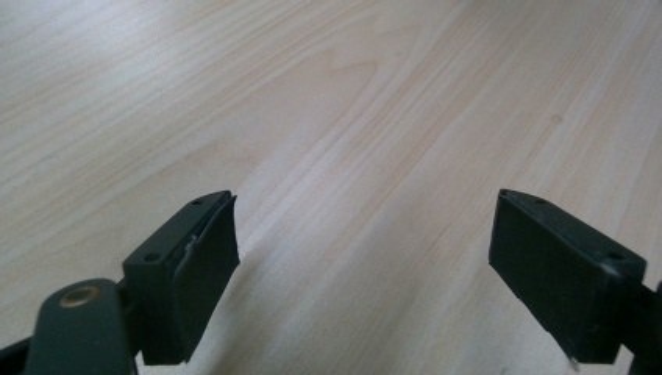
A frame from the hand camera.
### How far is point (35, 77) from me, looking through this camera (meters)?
about 0.14 meters

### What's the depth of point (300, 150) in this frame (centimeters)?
about 14 centimeters

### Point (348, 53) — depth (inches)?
about 7 inches

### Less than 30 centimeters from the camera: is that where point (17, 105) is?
yes

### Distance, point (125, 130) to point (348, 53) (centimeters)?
about 11 centimeters

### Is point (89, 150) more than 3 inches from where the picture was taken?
yes

